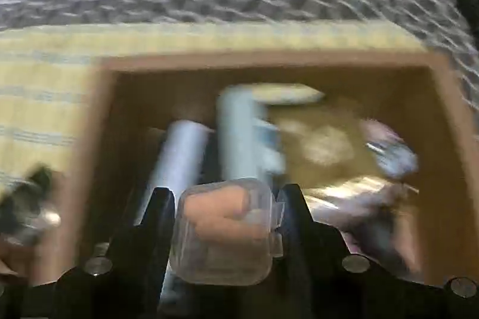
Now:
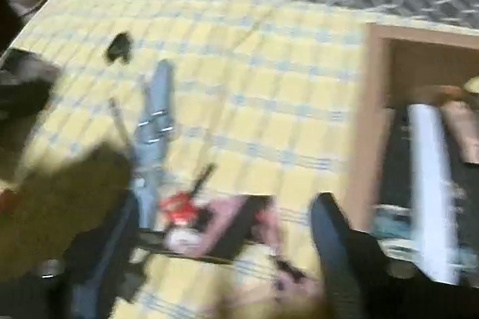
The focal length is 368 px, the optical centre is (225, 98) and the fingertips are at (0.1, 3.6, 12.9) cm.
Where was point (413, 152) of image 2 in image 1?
[157, 182]
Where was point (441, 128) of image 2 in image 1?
[200, 149]
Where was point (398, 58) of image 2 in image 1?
[135, 86]
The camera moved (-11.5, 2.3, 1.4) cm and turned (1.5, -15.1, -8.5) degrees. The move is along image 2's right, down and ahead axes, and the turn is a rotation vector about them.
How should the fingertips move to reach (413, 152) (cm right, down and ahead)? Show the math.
In image 1: (157, 182)
Lens distortion: too large to triangulate
Depth by eye: about 22.0 cm
Right of the camera: about 12.5 cm
Down from the camera: about 3.6 cm
From the fingertips = (right, down, depth) - fingertips = (12.5, 3.6, 22.0) - (0.1, 3.6, 12.9) = (12.4, 0.0, 9.1) cm
Between the fingers? no
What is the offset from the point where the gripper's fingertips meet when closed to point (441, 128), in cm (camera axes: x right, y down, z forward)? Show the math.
In image 1: (200, 149)
Lens distortion: too large to triangulate
Depth by eye: about 23.6 cm
Right of the camera: about 15.9 cm
Down from the camera: about 2.2 cm
From the fingertips = (right, down, depth) - fingertips = (15.9, 2.2, 23.6) - (0.1, 3.6, 12.9) = (15.8, -1.4, 10.7) cm
Between the fingers? no
